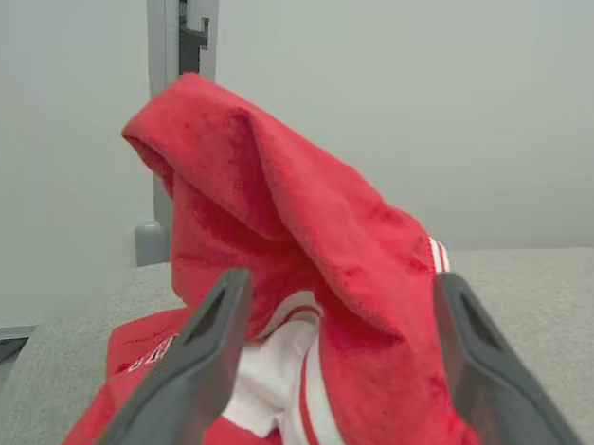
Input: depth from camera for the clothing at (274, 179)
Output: 15.7 cm
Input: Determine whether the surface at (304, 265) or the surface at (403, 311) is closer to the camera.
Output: the surface at (403, 311)
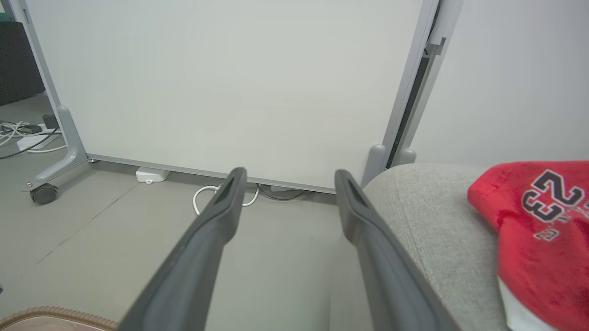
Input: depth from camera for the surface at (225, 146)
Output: 65.9 cm
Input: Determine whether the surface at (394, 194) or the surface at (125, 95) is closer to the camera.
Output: the surface at (394, 194)
